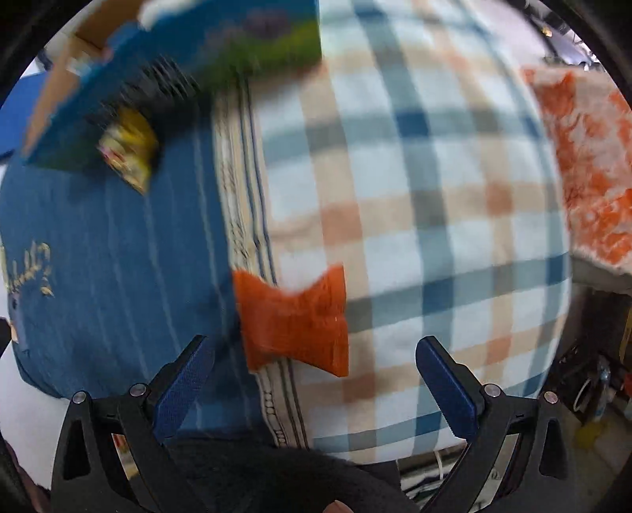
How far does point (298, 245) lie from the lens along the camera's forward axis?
0.184 meters

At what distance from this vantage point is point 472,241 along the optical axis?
0.172 m

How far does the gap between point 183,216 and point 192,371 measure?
0.152m

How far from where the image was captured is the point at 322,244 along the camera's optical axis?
18.3 cm

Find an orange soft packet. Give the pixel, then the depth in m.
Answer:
[294,322], 0.172 m

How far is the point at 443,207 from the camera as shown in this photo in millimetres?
171

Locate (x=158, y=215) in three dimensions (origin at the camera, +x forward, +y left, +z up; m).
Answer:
(0.190, 0.147, 0.049)

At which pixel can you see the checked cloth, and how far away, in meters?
[434,197], 0.171 meters

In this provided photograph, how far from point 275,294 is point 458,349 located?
0.556 ft

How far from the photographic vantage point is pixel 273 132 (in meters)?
0.173

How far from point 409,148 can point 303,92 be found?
100 mm

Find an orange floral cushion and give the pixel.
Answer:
[584,157]

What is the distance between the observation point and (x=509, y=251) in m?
0.167

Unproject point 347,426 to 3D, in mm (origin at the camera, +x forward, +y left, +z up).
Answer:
(205, -32, -160)

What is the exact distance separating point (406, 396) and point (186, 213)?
0.863ft

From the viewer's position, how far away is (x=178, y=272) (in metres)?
0.195

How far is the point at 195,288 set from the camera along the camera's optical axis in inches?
7.71
